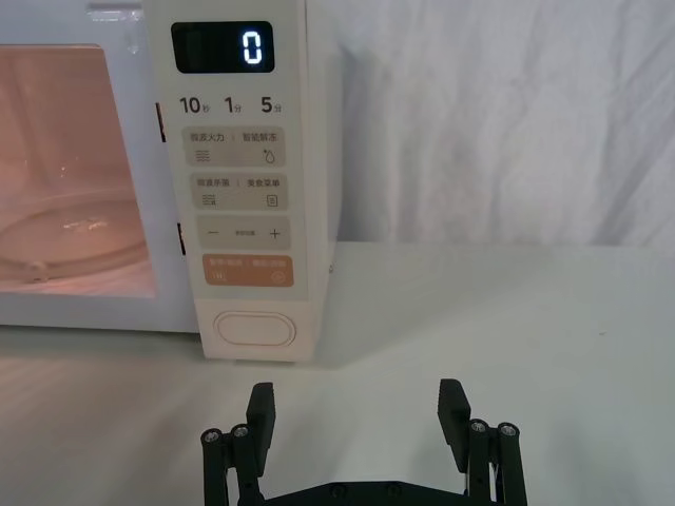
Checking the orange key against the display, the one with less depth is the display.
Along its longest axis, the button measures 5.6 cm.
From one end to the other, the orange key is roughly 5.9 cm.
The photo places the button at a depth of 29.1 cm.
